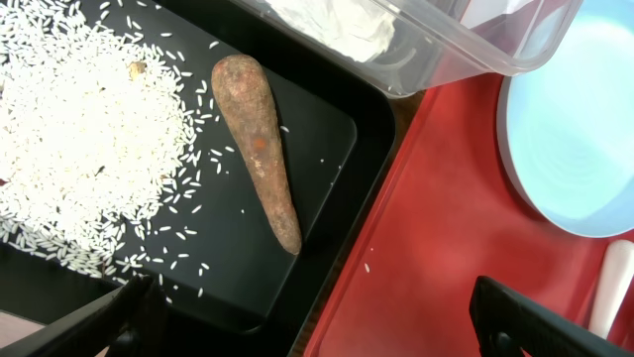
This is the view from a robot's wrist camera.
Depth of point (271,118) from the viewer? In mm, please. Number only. 186
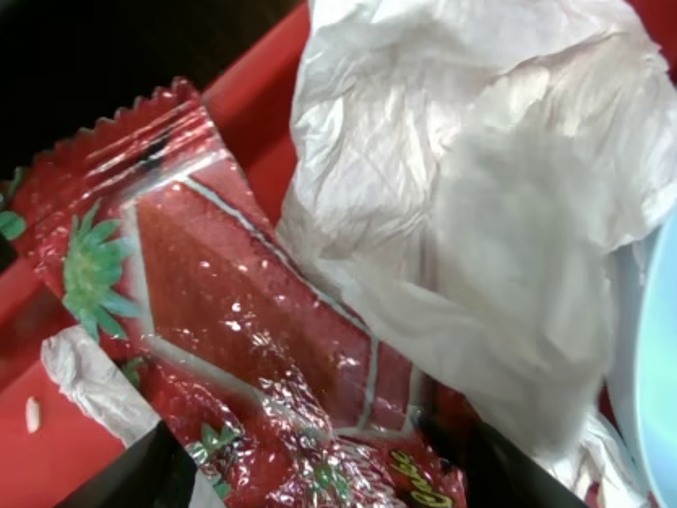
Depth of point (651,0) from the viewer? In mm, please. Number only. 109
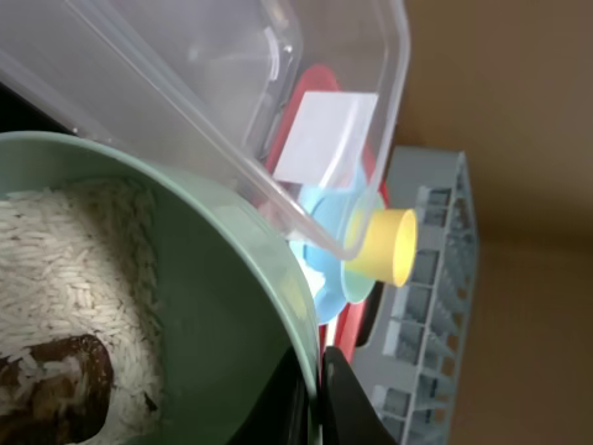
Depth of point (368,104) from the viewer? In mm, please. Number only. 280
